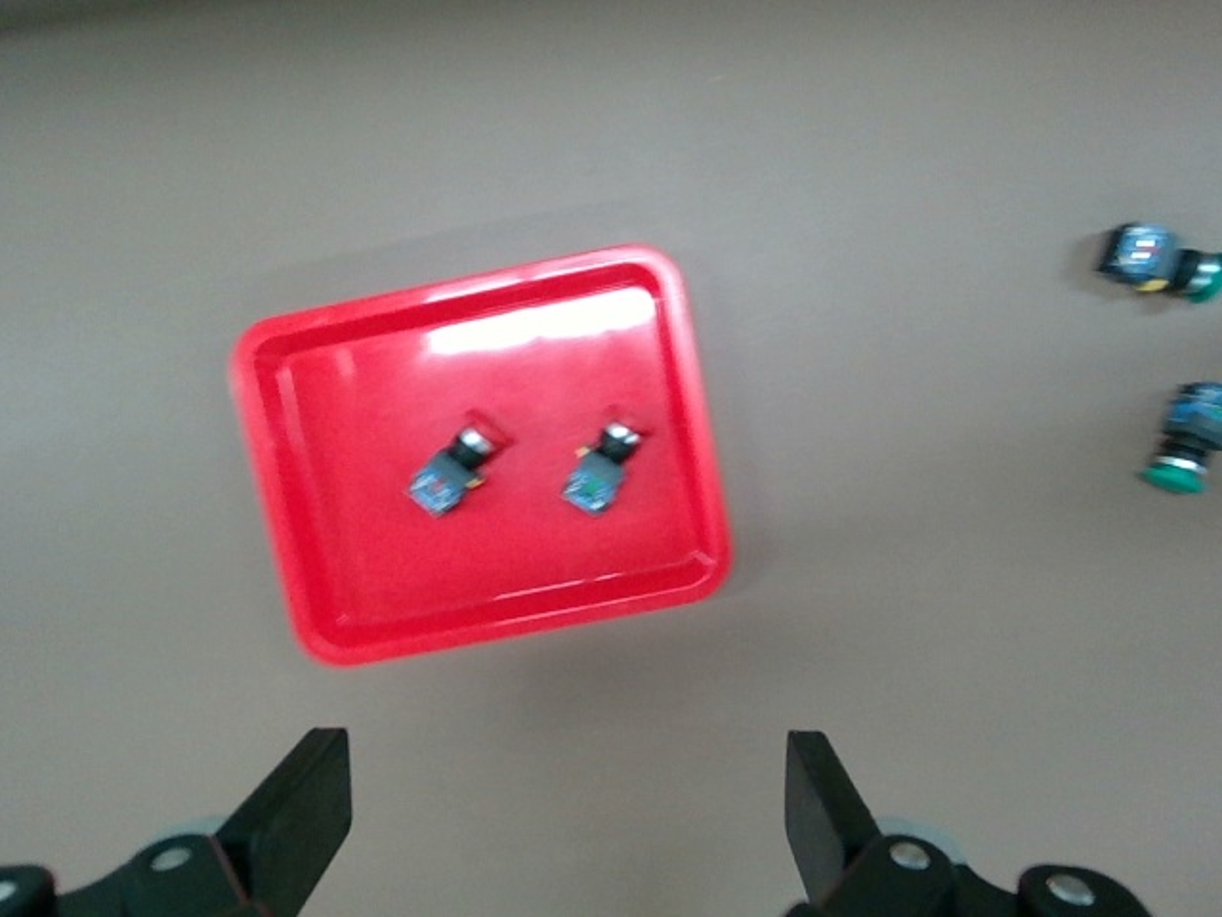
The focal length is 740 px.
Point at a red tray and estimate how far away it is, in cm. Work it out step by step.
Position in the image: (344, 554)
Opposite edges: (261, 503), (707, 414)
Size in pixels = sqrt((707 - 261)^2 + (503 - 414)^2) = 455 px
Real size: about 33.5 cm
Depth = focal length * real size / size in pixels = 740 * 33.5 / 455 = 54.5 cm
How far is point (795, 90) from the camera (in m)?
0.542
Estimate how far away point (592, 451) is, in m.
0.554
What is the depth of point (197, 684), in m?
0.600
